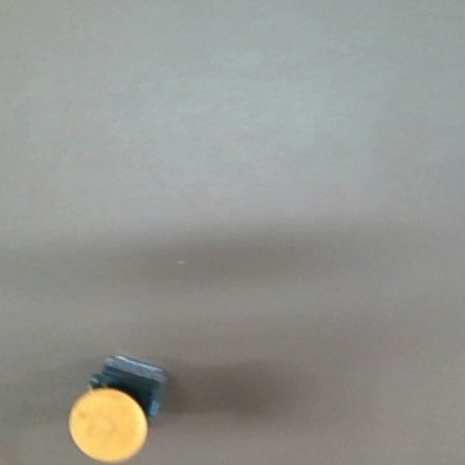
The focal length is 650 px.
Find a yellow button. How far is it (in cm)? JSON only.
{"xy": [107, 420], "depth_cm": 32.9}
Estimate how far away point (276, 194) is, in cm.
38.4
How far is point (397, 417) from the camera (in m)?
0.415
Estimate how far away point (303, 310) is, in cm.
39.9
